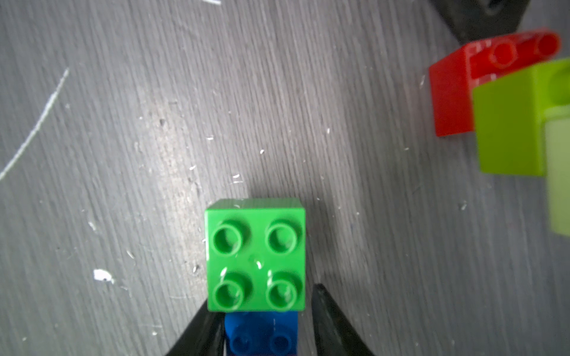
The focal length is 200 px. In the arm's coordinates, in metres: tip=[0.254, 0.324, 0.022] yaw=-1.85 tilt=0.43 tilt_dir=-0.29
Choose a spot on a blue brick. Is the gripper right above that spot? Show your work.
Blue brick: at (261, 333)
Going straight down, the gripper lands at: (277, 293)
Offset right in the picture ≈ -0.006 m
Offset up in the picture ≈ -0.003 m
Picture right, in the arm's axes = (cos(yaw), sin(yaw)) = (cos(-1.85), sin(-1.85)) = (-0.276, -0.961)
Picture up, in the arm's axes = (-sin(yaw), cos(yaw)) = (0.961, -0.276)
Move = offset right × picture right + offset up × picture up = -0.006 × (-0.276, -0.961) + (-0.003) × (0.961, -0.276) = (-0.001, 0.007) m
New position = tip + move = (0.254, 0.324) + (-0.001, 0.007) = (0.253, 0.331) m
Distance to move = √((-0.001)² + 0.007²) = 0.007 m
Lined up (within 0.02 m)? 0.007 < 0.02, so yes
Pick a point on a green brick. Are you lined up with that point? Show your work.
Green brick: at (256, 252)
Going straight down, the gripper lands at: (277, 293)
Offset right in the picture ≈ -0.007 m
Offset up in the picture ≈ 0.029 m
Picture right, in the arm's axes = (cos(yaw), sin(yaw)) = (cos(-1.85), sin(-1.85)) = (-0.276, -0.961)
Picture up, in the arm's axes = (-sin(yaw), cos(yaw)) = (0.961, -0.276)
Move = offset right × picture right + offset up × picture up = -0.007 × (-0.276, -0.961) + 0.029 × (0.961, -0.276) = (0.030, -0.001) m
New position = tip + move = (0.254, 0.324) + (0.030, -0.001) = (0.284, 0.323) m
Distance to move = √(0.030² + (-0.001)²) = 0.030 m
Lined up (within 0.02 m)? 0.030 ≥ 0.02, so no
